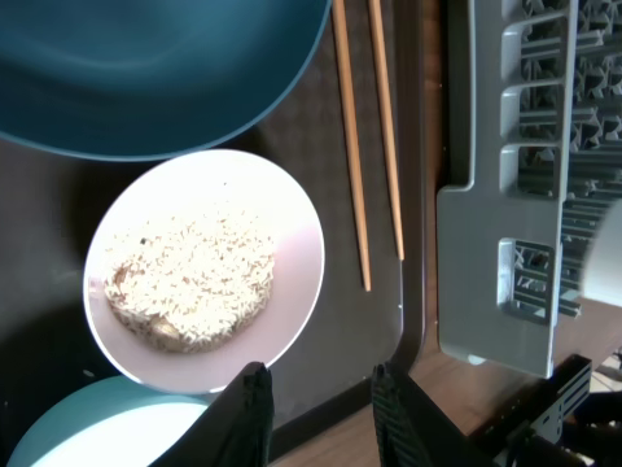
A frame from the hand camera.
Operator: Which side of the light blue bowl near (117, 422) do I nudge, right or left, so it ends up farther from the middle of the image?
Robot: right
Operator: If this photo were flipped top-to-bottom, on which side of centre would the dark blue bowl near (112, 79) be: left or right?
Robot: left
